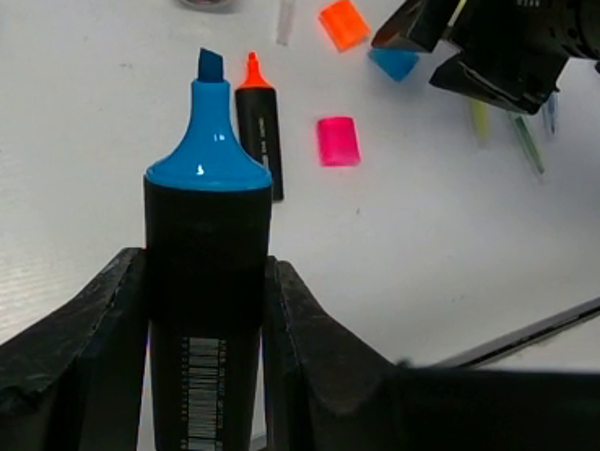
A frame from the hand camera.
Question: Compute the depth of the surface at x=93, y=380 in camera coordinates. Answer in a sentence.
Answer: Seen from the camera, the surface at x=93, y=380 lies at a depth of 7.8cm.

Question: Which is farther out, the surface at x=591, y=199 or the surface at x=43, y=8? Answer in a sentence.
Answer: Ranking the surface at x=591, y=199 and the surface at x=43, y=8 by depth, the farther comes out as the surface at x=591, y=199.

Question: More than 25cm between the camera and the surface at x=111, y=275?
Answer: No

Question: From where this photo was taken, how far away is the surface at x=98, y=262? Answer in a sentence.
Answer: The camera is separated from the surface at x=98, y=262 by 36.4cm.

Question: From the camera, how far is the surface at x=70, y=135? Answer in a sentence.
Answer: Seen from the camera, the surface at x=70, y=135 lies at a depth of 37.1cm.

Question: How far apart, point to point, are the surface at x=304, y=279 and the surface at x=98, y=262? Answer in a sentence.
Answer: The segment joining the surface at x=304, y=279 and the surface at x=98, y=262 has a length of 12.9cm.

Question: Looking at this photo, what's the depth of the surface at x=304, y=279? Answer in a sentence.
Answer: The distance from the camera to the surface at x=304, y=279 is 40.9cm.

